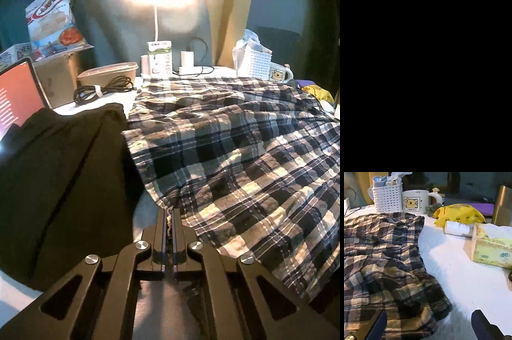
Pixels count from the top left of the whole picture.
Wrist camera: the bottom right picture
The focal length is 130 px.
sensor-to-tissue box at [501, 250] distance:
21 cm
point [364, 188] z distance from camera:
46 cm
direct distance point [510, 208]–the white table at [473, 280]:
20 cm
